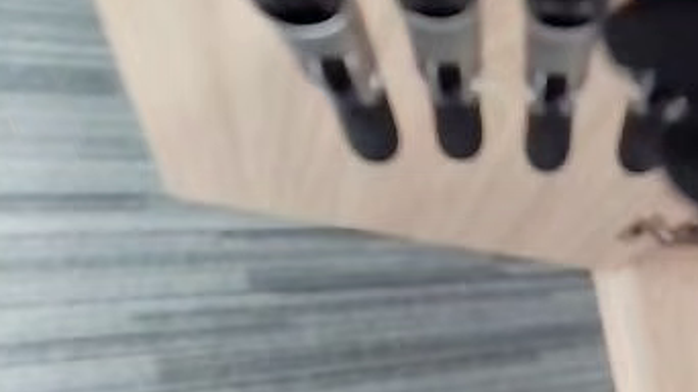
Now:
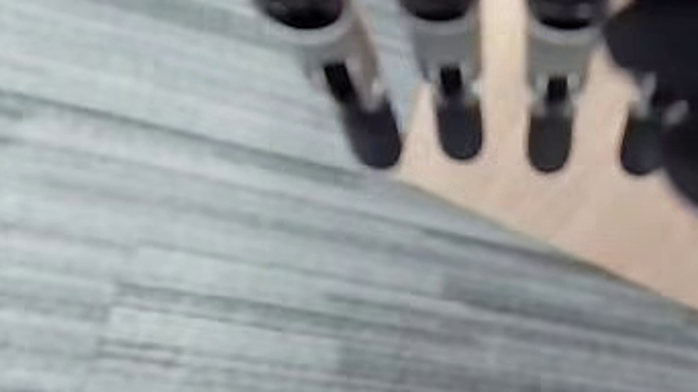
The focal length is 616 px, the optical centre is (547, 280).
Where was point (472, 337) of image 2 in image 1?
[286, 321]
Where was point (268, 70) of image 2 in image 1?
[23, 114]
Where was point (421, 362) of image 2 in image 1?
[240, 354]
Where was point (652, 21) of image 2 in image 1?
on the gripper
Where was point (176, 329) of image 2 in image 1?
out of view
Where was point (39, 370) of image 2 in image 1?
out of view
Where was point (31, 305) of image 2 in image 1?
out of view
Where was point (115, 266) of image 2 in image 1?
out of view
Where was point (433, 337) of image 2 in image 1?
[248, 330]
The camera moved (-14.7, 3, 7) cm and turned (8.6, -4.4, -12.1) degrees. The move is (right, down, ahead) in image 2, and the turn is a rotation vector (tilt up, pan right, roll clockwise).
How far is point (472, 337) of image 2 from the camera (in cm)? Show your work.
Match in image 1: (286, 321)
Lens distortion: small
Corrected for the turn = (286, 321) rotated by (-8.6, 4.4, 12.1) degrees = (324, 362)
Parallax in x = 324 − 472 = -148 px
Pixels from centre = 324 − 547 = -223 px
Depth = (focal length × move right − pixels from centre × move ahead) / parallax = (616 × (-14.7) − (-223) × 7) / (-148) = (-9055.2 − (-1561)) / (-148) = -7494.2 / (-148) = 50.6 cm
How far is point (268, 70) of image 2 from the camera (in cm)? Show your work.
Match in image 1: (23, 114)
Lens distortion: small
Corrected for the turn = (23, 114) rotated by (-8.6, 4.4, 12.1) degrees = (149, 125)
Parallax in x = 149 − 268 = -119 px
Pixels from centre = 149 − 547 = -398 px
Depth = (focal length × move right − pixels from centre × move ahead) / parallax = (616 × (-14.7) − (-398) × 7) / (-119) = (-9055.2 − (-2786)) / (-119) = -6269.2 / (-119) = 52.7 cm
